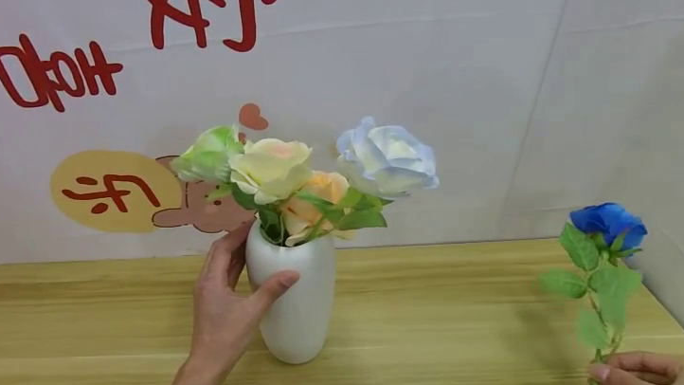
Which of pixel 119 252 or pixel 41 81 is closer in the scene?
pixel 41 81

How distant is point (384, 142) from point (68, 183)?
0.469 metres

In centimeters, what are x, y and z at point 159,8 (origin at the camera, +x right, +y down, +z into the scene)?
(-18.7, -21.2, 43.1)

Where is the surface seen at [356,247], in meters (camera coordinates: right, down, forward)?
(0.024, 0.101, 0.741)

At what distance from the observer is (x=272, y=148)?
38.6 cm

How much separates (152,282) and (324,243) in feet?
1.193

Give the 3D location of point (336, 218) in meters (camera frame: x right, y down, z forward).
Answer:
(-0.005, 0.026, 0.402)

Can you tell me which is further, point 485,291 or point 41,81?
point 485,291

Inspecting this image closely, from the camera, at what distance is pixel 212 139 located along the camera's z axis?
389 mm

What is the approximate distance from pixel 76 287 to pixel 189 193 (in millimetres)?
246

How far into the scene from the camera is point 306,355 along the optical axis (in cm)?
54.7

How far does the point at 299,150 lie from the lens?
387mm

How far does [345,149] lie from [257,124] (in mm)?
245

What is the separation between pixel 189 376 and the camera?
380 mm

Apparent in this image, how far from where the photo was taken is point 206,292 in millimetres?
396

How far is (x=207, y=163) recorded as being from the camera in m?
0.383

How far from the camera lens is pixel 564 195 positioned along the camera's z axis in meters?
0.733

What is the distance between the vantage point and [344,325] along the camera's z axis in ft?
2.043

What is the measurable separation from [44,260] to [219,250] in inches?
16.46

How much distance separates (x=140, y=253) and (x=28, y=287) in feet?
0.573
